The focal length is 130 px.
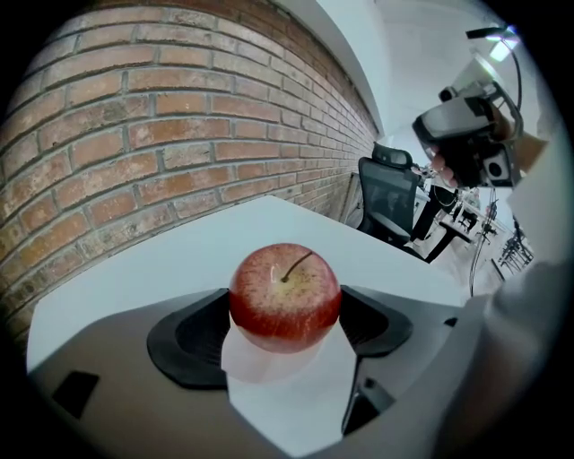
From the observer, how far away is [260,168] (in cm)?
40.6

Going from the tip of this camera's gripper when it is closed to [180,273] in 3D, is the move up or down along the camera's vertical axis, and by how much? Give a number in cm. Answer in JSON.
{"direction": "down", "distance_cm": 2.3}

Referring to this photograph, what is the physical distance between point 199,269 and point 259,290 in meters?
0.192

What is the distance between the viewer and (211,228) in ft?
0.947

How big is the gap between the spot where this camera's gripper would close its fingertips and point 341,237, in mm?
218

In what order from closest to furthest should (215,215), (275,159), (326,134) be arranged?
(215,215)
(275,159)
(326,134)

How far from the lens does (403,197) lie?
73.4cm

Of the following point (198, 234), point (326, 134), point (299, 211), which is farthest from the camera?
point (326, 134)

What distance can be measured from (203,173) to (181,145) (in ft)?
0.262

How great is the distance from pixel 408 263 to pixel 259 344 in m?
0.315

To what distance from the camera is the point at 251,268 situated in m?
0.068

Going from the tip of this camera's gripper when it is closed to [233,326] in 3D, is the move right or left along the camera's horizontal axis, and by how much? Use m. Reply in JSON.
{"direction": "left", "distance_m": 0.072}

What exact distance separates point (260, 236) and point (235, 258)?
0.075m

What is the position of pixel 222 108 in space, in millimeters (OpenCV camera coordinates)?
(-147, -279, 240)

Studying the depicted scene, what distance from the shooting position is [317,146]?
23.75 inches

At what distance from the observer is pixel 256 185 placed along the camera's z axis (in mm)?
421

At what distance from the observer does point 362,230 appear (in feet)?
2.309

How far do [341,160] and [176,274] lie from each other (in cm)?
110.3

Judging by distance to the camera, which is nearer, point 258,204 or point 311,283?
point 311,283

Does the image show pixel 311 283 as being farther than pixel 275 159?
No

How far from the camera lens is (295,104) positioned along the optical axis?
0.389 m

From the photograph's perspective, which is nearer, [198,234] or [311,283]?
[311,283]

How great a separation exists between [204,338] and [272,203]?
387mm

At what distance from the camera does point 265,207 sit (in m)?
0.389

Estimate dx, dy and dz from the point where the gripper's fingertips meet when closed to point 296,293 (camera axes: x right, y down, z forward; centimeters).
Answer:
(-0.3, -2.2, -4.9)

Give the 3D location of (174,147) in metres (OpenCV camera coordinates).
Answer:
(-0.227, -0.164, 0.206)

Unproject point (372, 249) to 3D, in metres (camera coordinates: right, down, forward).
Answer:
(0.185, 0.048, 0.256)
